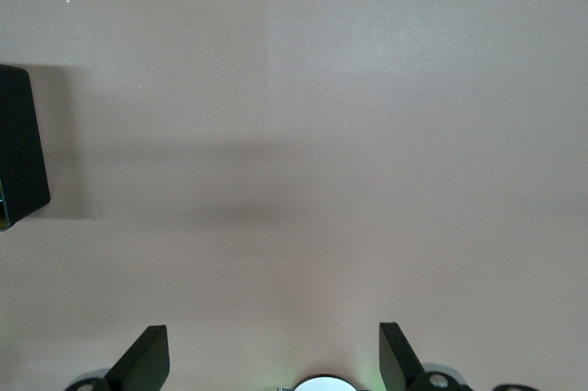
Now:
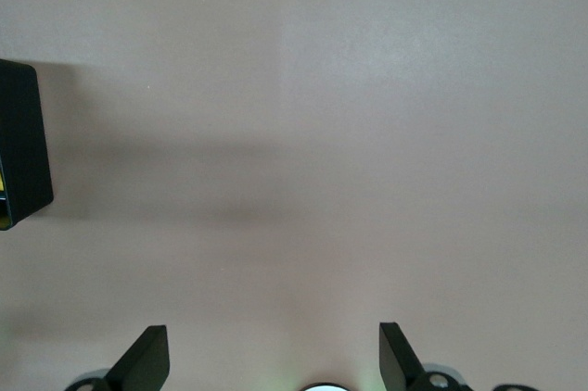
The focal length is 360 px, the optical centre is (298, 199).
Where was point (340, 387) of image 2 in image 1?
[338, 378]
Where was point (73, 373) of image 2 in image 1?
[76, 371]
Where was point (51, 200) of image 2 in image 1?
[48, 201]
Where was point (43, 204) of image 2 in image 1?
[40, 205]
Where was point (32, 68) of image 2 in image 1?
[25, 71]
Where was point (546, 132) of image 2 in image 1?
[534, 120]
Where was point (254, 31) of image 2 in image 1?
[241, 28]
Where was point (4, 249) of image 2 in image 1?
[3, 251]
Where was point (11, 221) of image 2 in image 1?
[8, 222]
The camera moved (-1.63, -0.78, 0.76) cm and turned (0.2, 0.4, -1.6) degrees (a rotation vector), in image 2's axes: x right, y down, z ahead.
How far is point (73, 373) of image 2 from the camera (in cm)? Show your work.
Match in image 1: (76, 371)
Lens distortion: small
With the camera's turn undone = (76, 371) rotated by (-0.2, -0.4, 1.6) degrees = (67, 367)
Parallax in x = 67 − 73 = -6 px, too small to triangulate
Estimated depth ≈ 72.3 cm
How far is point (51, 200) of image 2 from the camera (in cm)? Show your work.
Match in image 1: (48, 201)
Lens distortion: small
With the camera's turn undone = (48, 201) rotated by (-0.2, -0.4, 1.6) degrees = (44, 195)
Parallax in x = 44 − 51 = -7 px, too small to triangulate
Estimated depth ≈ 60.0 cm
